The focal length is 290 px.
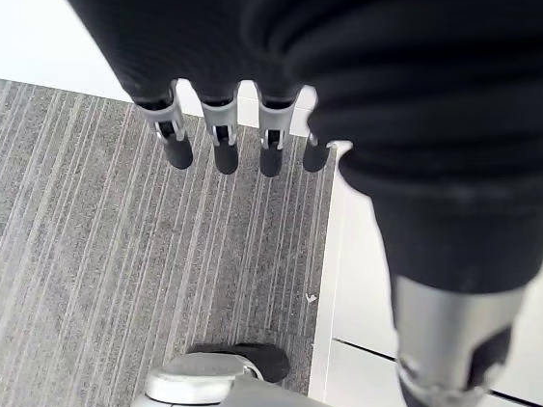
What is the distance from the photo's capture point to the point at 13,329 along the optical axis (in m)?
0.525

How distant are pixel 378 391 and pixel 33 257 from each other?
635 millimetres

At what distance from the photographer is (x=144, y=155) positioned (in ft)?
2.080

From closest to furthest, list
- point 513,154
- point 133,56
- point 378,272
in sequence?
point 513,154, point 133,56, point 378,272

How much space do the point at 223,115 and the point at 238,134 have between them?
48.0cm

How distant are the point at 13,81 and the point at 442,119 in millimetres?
888

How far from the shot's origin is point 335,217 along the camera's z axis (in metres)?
0.605

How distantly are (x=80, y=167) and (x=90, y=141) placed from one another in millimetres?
62

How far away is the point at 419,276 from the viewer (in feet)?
0.250

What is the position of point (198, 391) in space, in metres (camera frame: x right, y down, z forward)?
(-0.068, 0.175, 0.272)

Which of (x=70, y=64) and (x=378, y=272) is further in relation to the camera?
(x=70, y=64)

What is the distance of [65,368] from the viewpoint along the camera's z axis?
519 mm

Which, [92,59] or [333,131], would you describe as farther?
[92,59]

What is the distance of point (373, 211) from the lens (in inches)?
2.93

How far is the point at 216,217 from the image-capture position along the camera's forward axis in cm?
61.6

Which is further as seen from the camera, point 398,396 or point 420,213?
point 398,396

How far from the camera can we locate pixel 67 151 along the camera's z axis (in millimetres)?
619

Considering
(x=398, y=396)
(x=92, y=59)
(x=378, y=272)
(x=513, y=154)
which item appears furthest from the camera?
(x=92, y=59)

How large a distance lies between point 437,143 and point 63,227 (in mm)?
691

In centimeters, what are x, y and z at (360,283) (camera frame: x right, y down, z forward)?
(13.5, 12.0, 44.4)

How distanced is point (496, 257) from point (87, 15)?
0.363 ft

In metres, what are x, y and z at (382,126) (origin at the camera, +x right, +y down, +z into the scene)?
(0.023, -0.016, 0.060)

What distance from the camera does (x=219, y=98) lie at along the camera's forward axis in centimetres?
10.9
